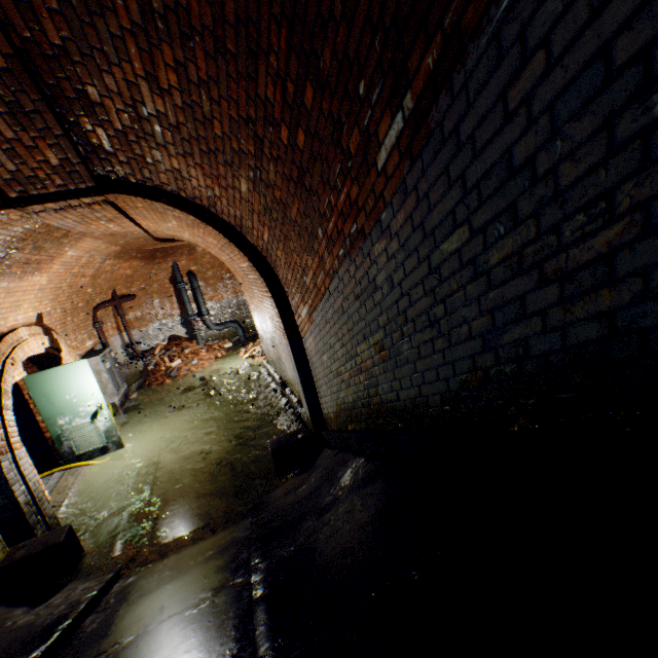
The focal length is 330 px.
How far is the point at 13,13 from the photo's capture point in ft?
7.46

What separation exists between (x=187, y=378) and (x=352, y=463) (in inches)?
366

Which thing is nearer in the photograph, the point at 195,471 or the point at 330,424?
the point at 330,424

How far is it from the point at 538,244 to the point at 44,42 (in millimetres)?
3644

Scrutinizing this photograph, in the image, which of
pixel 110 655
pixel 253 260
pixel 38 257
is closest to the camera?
pixel 110 655

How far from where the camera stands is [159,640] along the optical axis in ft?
7.49

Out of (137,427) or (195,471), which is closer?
(195,471)

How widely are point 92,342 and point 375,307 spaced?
9854mm

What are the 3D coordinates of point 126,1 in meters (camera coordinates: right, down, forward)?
(-1.36, -2.21, 2.22)

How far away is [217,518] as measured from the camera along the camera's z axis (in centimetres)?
516

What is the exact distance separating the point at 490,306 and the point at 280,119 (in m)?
2.13

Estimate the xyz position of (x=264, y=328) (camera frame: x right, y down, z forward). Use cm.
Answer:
(-163, -1, 836)

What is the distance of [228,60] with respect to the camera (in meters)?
2.37

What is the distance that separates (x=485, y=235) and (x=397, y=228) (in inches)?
25.1

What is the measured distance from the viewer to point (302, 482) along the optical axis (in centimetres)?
437

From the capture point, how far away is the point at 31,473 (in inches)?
191

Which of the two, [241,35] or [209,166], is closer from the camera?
[241,35]

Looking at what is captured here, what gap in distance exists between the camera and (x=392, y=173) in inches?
71.9

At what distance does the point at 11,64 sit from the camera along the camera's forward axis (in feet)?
8.05

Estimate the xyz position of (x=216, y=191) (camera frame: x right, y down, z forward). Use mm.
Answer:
(-1311, -1598, 3830)

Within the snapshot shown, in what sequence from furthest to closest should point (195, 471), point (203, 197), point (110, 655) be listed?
point (195, 471)
point (203, 197)
point (110, 655)

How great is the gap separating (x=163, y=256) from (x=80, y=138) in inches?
355

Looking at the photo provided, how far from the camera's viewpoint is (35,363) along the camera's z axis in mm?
6812
